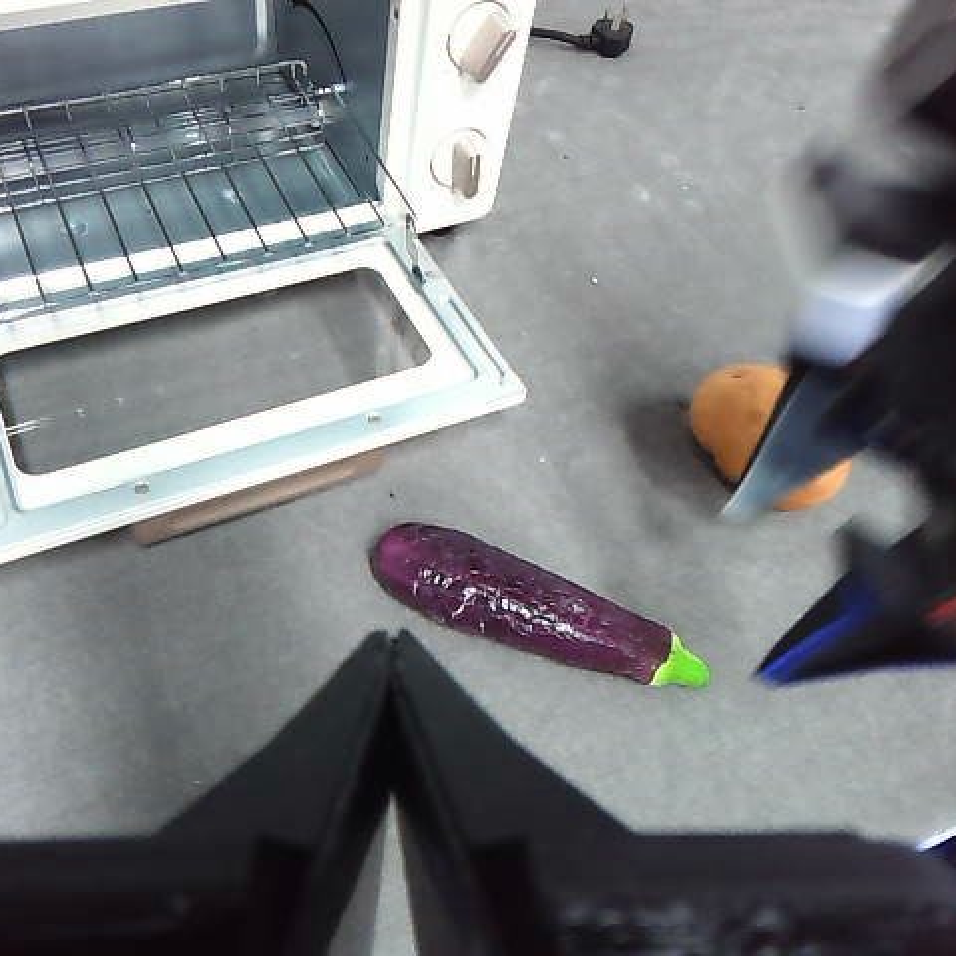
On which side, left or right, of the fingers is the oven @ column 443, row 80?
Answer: right
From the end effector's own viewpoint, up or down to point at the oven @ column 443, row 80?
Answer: up
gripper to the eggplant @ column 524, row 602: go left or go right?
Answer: right
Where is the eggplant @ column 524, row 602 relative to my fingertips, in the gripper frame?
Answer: right 0.064 m, down 0.137 m, forward 0.282 m
